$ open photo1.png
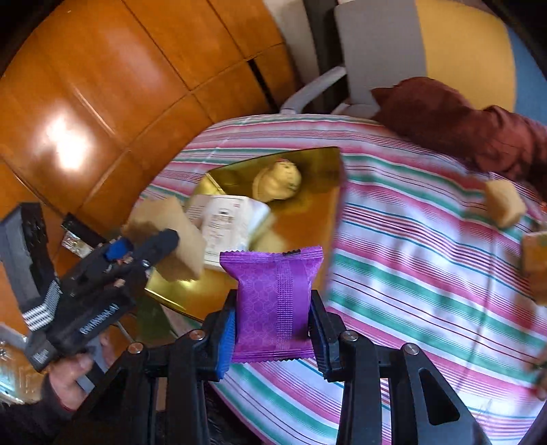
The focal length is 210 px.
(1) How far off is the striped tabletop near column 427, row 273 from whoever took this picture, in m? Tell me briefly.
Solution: About 0.186 meters from the camera.
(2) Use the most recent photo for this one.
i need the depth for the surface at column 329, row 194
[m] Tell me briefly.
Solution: Around 0.301 meters.
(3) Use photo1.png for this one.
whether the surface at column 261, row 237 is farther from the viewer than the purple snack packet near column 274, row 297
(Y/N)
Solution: Y
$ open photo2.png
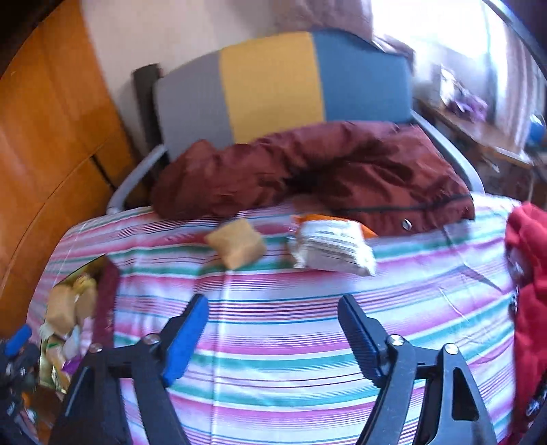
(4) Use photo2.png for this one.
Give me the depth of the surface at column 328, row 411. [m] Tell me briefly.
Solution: Roughly 0.163 meters.
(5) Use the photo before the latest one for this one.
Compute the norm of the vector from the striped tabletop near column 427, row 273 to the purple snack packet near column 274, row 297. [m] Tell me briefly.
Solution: Close to 0.196 meters.
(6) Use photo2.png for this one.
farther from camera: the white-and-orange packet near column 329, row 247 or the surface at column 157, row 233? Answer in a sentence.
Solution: The more distant is the surface at column 157, row 233.
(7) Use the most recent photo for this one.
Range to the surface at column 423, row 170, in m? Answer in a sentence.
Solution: Its depth is about 0.263 meters.
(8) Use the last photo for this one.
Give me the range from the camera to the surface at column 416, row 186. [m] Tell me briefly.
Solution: 0.282 meters or so.
